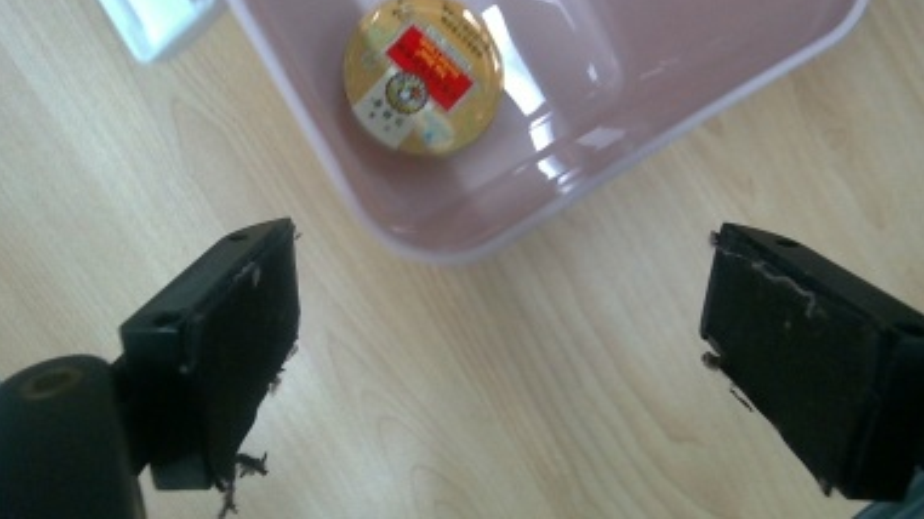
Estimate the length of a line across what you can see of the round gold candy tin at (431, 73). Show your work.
Actual size ≈ 6.5 cm
Edges: (345, 73), (500, 73)
Apparent size = 500 - 345 = 155 px
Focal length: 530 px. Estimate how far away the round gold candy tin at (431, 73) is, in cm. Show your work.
Distance from the camera = focal length · actual size / apparent size = 530 · 6.5 / 155 = 22.2 cm
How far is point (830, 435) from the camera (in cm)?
6.8
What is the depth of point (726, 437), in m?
0.28
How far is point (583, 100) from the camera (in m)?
0.26
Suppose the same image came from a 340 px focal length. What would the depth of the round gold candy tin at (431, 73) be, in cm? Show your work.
Distance from the camera = focal length · actual size / apparent size = 340 · 6.5 / 155 = 14.3 cm
